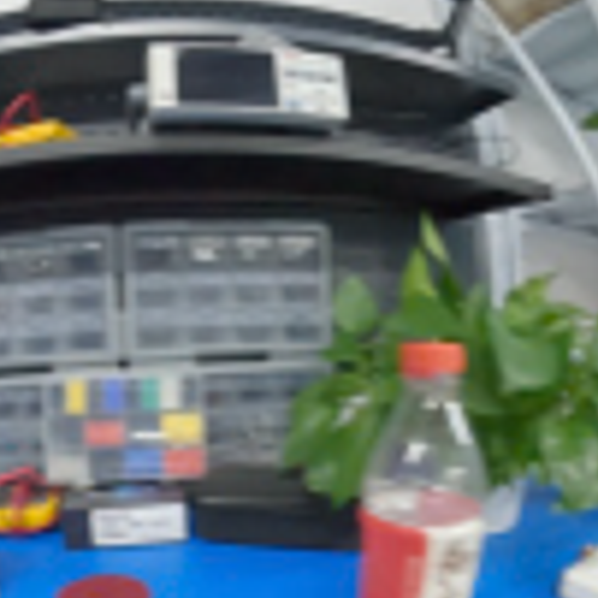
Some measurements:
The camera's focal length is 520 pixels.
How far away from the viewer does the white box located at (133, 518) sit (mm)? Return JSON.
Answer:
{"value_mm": 407}
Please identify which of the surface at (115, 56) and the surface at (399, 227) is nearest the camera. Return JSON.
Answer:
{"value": "surface at (115, 56)"}
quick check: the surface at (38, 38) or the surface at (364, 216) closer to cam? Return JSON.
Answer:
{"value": "surface at (38, 38)"}
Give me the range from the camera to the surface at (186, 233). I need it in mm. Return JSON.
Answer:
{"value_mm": 764}
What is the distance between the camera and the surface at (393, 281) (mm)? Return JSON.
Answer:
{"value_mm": 854}
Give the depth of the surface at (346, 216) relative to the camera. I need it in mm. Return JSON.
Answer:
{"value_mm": 847}
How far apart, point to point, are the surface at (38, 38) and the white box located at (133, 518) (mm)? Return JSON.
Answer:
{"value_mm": 653}
